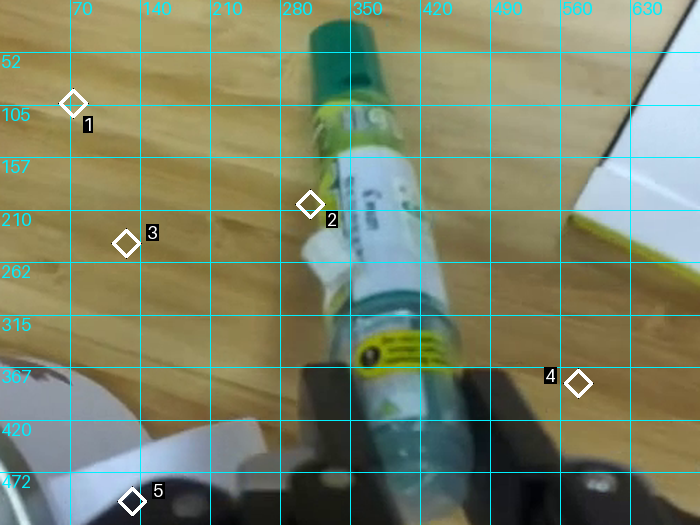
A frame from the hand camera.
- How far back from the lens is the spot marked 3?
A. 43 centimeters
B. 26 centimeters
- B. 26 centimeters
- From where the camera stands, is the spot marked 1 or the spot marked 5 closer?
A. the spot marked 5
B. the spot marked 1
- A. the spot marked 5
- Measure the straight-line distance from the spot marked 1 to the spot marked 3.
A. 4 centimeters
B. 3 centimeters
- A. 4 centimeters
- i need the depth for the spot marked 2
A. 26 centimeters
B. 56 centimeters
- A. 26 centimeters
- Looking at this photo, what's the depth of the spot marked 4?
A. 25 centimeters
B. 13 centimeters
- A. 25 centimeters
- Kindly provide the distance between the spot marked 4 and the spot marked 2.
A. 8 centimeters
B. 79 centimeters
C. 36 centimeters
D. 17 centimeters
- A. 8 centimeters
